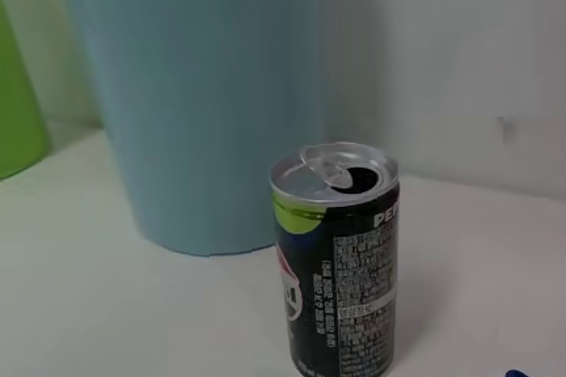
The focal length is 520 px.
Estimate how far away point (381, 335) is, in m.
0.23
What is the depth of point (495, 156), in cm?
37.9
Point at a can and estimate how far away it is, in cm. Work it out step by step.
Pixel: (337, 282)
Edge pixels: (279, 265), (397, 265)
Span in the image = 397 − 279 = 118 px
Actual span ≈ 4.9 cm
Distance = focal length × actual span ÷ span in the image = 520 × 4.9 ÷ 118 = 21.6 cm
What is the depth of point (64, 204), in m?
0.42
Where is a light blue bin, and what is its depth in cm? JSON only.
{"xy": [197, 34], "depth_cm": 26.2}
